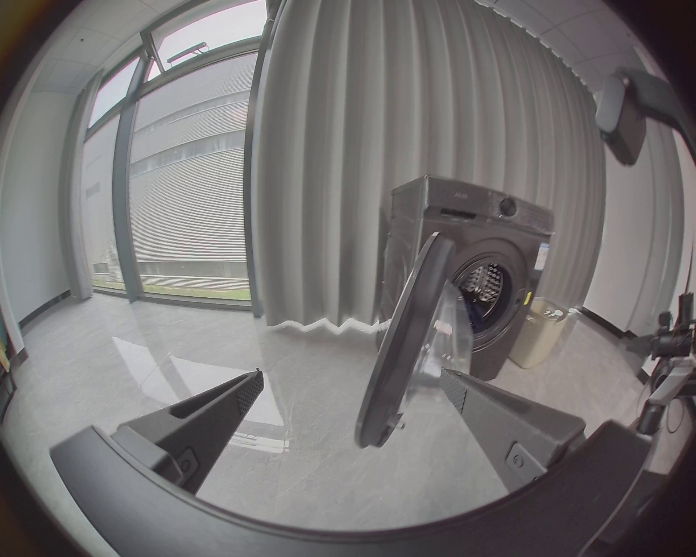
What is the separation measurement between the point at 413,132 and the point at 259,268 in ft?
3.738

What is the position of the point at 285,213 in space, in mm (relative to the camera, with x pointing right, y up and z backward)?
(-334, 351, -969)

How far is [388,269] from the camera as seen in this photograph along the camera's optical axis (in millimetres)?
874

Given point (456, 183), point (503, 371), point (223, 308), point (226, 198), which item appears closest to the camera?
point (456, 183)

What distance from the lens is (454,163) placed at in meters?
0.853

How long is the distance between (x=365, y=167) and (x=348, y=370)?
40.86 inches

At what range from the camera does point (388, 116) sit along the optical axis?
0.782 m

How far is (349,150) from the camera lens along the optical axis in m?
0.854

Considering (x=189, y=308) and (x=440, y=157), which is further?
(x=189, y=308)

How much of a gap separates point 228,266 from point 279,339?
0.695 meters

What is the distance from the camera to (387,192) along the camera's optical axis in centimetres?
93.7

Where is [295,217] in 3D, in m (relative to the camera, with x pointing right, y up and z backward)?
(-0.271, 0.322, -0.962)

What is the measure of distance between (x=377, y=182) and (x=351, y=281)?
57.8 cm

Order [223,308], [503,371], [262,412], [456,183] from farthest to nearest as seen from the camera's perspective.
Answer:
[223,308] → [503,371] → [262,412] → [456,183]

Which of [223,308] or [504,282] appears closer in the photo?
[504,282]

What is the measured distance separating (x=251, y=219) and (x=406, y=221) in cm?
88.6

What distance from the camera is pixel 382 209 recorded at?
95.3cm

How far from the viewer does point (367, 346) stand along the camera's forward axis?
1056 millimetres

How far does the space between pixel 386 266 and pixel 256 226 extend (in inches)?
28.33

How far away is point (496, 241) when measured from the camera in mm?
508

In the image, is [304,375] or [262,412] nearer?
[262,412]

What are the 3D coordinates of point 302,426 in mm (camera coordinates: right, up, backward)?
(-164, -554, -575)

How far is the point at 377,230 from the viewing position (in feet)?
3.224
